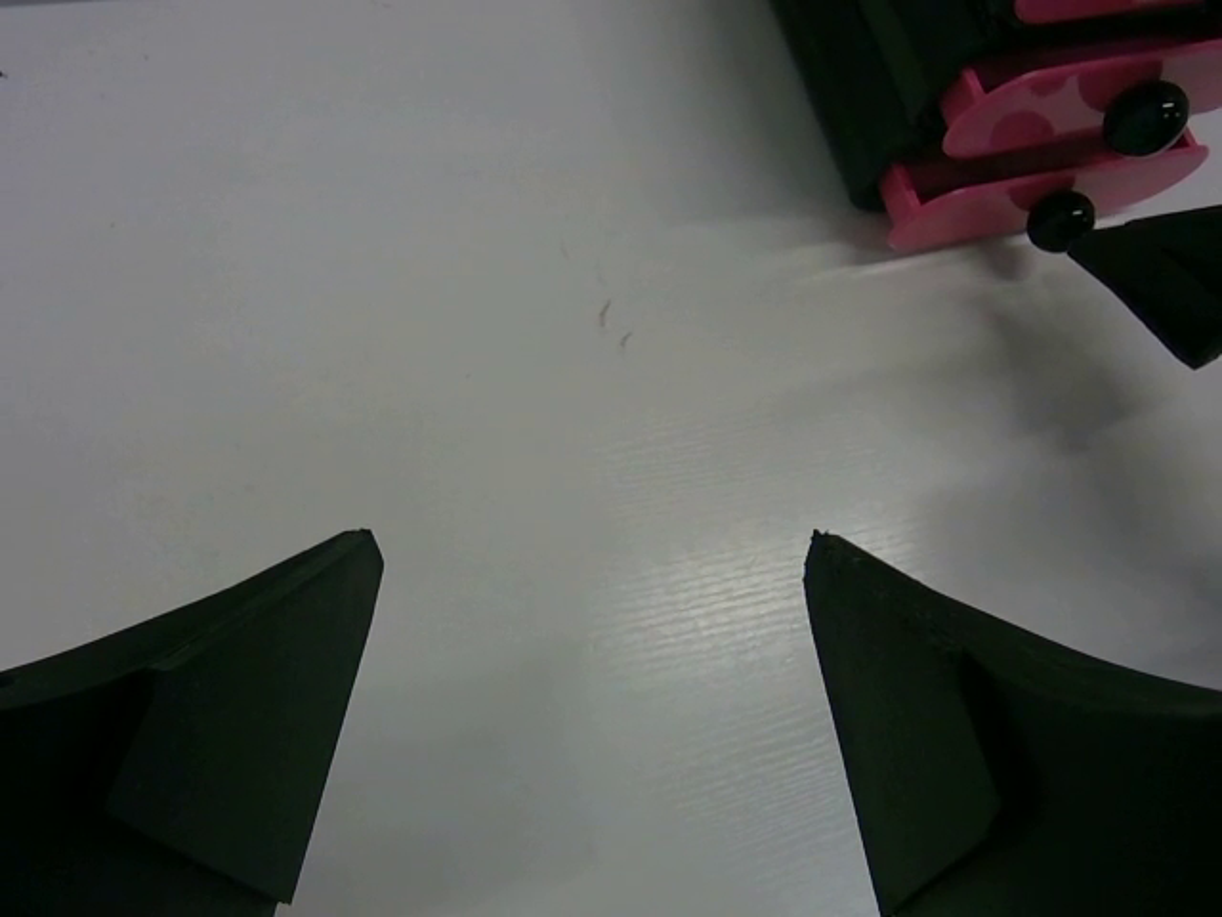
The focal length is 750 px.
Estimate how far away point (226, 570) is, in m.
0.307
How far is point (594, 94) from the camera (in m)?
0.397
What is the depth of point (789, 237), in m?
0.388
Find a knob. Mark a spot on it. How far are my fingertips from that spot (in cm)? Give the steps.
Where the fingertips would meet: at (584, 552), depth ≈ 14.9 cm
Knob: at (1148, 119), depth ≈ 31.2 cm
Forward = object depth - fingertip depth = 31.2 - 14.9 = 16.3 cm
Right of the fingertips ≈ 23.0 cm
Down from the fingertips ≈ -16.1 cm
Distance = √(forward² + right² + down²) = √(16.3² + 23.0² + (-16.1)²) = 32.5 cm
